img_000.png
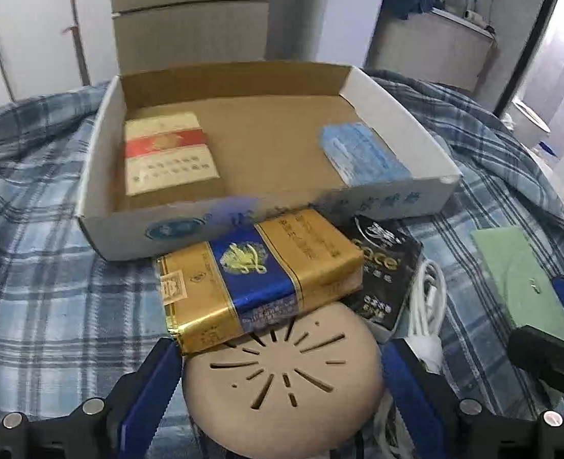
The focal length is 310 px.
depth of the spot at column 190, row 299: 0.12 meters
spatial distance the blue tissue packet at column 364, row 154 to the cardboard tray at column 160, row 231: 0.14 meters
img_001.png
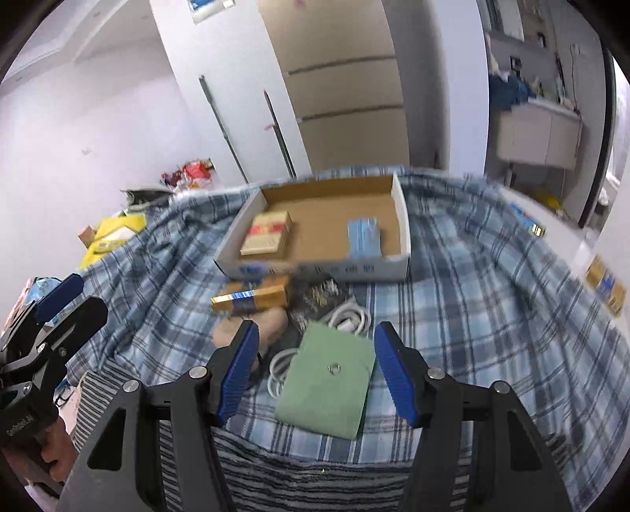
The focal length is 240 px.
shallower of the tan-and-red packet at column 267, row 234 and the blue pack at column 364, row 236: the blue pack
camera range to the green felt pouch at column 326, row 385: 0.18 meters
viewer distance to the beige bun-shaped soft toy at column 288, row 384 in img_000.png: 0.10 meters
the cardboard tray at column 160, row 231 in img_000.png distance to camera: 0.15 meters
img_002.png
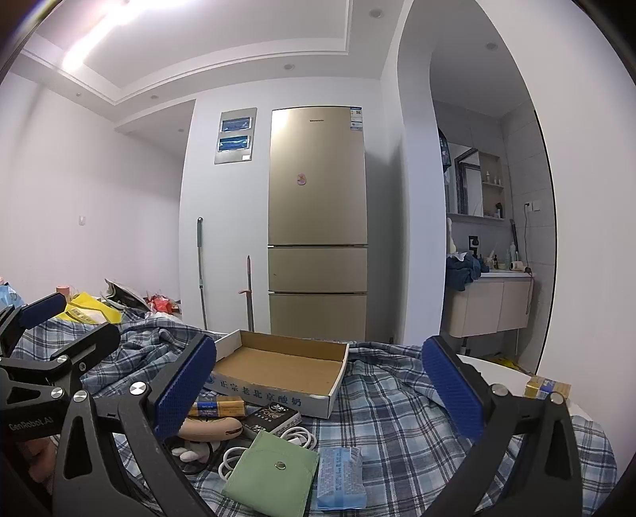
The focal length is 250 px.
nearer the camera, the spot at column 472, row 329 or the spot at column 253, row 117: the spot at column 472, row 329
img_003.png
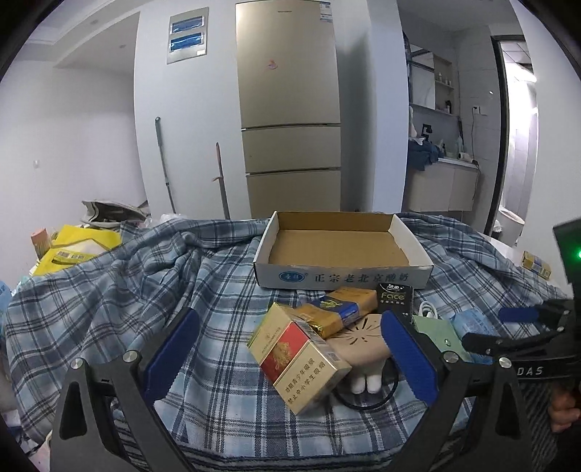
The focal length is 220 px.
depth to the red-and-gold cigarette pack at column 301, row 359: 0.15 meters
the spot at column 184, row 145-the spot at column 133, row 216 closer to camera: the spot at column 133, row 216
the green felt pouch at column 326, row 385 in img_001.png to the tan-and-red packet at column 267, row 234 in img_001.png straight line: 0.22 meters
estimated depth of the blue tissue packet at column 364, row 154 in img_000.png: 0.21 meters
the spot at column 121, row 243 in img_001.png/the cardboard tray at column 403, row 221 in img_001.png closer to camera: the cardboard tray at column 403, row 221 in img_001.png
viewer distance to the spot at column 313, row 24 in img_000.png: 1.10 meters
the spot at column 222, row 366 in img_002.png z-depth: 0.40 meters
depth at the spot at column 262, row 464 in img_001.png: 0.14 meters
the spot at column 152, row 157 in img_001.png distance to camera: 2.32 meters
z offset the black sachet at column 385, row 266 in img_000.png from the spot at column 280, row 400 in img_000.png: 0.06 meters
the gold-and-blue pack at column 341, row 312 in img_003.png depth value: 0.20 meters
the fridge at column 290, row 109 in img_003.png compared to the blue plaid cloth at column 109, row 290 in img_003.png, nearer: the blue plaid cloth
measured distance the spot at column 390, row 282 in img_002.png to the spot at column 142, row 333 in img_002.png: 1.54 meters
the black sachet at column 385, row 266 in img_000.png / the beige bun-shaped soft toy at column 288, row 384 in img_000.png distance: 0.08 meters
